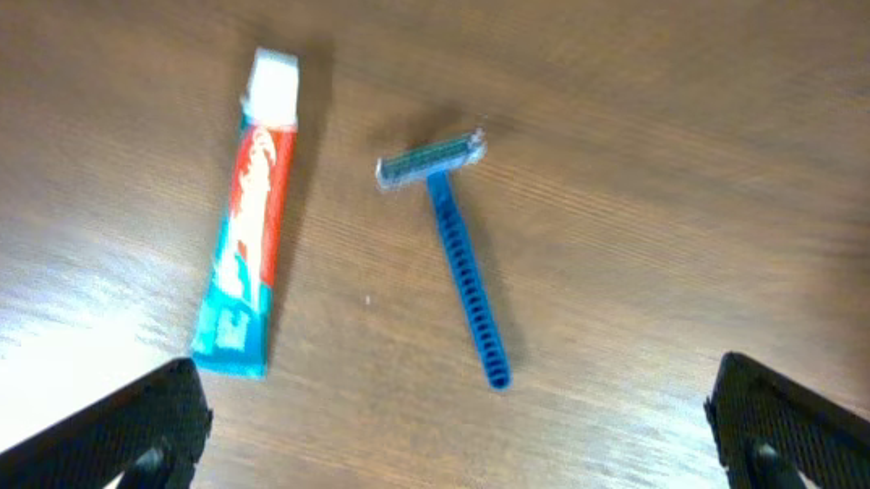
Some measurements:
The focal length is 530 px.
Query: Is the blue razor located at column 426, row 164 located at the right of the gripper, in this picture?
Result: no
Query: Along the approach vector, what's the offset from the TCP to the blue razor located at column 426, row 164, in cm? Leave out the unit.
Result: 13
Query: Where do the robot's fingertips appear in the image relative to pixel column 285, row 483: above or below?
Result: above
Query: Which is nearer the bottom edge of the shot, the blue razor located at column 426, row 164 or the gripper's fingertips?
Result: the gripper's fingertips
